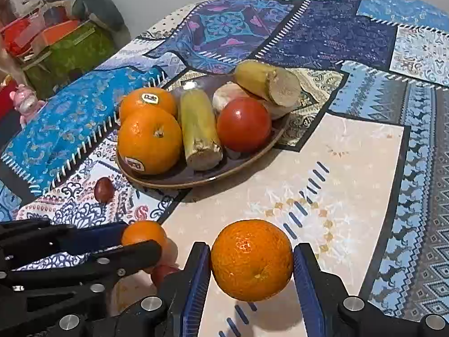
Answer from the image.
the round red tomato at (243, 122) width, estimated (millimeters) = 47
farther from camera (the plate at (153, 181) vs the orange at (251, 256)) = plate
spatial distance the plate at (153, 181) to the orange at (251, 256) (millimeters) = 162
